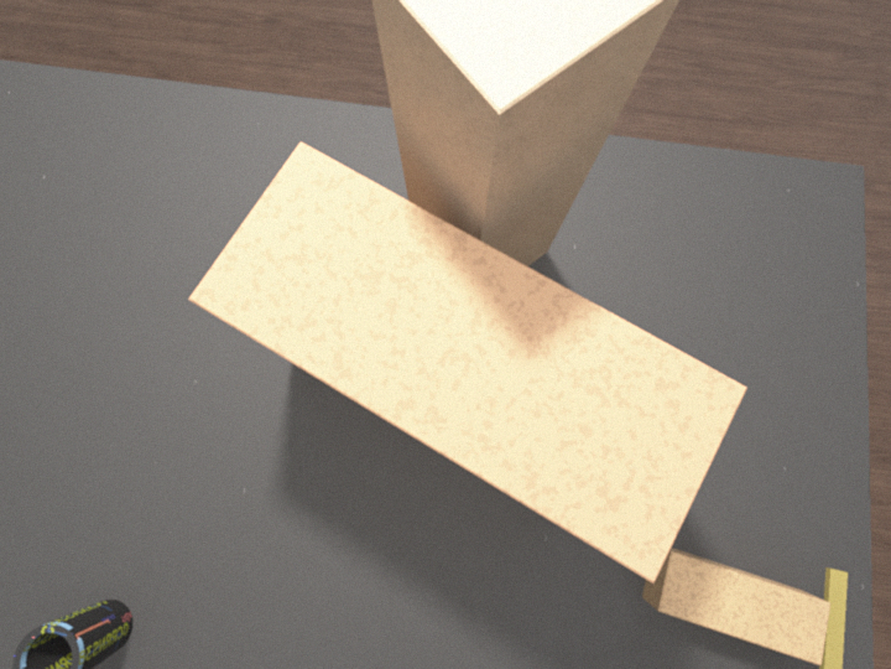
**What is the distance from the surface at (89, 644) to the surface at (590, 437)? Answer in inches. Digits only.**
11.2

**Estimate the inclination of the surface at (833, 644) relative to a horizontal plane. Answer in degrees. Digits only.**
0

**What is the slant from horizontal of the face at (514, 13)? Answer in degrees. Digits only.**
0

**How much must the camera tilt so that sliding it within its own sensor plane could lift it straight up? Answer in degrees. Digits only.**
79

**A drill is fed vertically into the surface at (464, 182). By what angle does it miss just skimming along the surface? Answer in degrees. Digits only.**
0

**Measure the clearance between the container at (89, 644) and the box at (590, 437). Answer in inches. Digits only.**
7.0

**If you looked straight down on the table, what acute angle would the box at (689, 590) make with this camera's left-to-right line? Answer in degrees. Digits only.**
17

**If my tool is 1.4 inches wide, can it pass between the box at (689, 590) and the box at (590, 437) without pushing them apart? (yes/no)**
Yes

